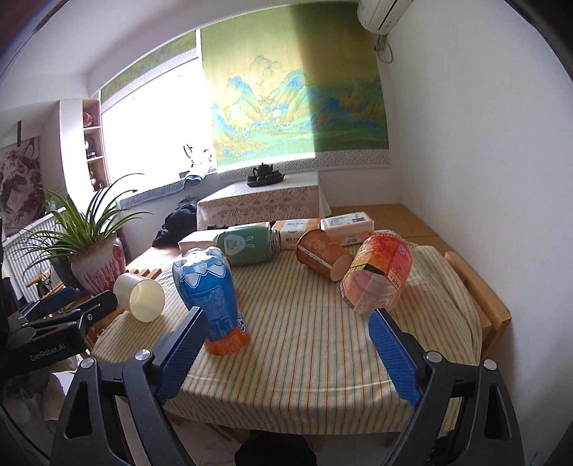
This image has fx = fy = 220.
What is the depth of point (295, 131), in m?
1.58
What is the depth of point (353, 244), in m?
0.47
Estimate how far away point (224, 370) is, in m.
0.23
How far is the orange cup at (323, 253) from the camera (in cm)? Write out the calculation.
Actual size ≈ 5.7 cm
Edges: (314, 270), (331, 241)
Size in pixels = √((331 − 314)² + (270 − 241)²) = 34 px
Depth = focal length × actual size / size in pixels = 220 × 5.7 / 34 = 36.9 cm
